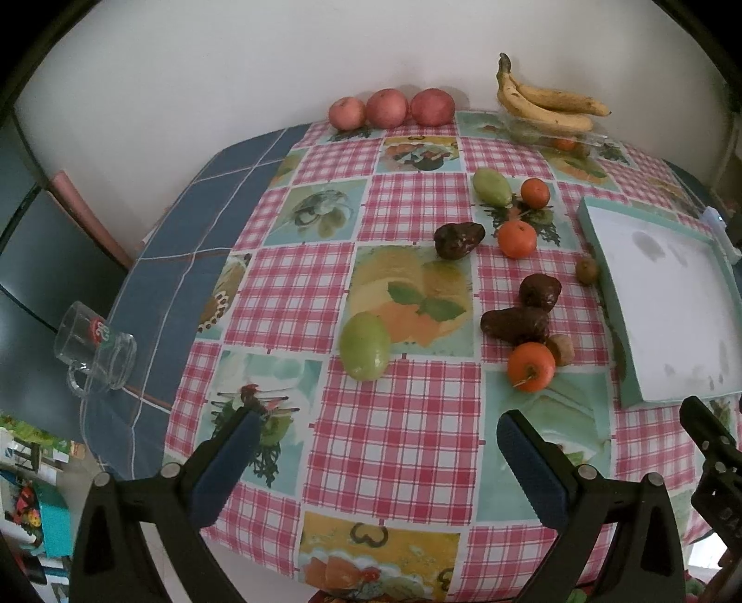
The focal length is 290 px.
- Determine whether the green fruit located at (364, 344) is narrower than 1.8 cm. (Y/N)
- N
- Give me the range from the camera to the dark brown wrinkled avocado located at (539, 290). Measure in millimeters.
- 203 mm
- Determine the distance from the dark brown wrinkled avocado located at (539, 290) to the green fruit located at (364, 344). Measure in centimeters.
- 14.7 cm
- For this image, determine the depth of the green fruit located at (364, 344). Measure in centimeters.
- 20.2 cm
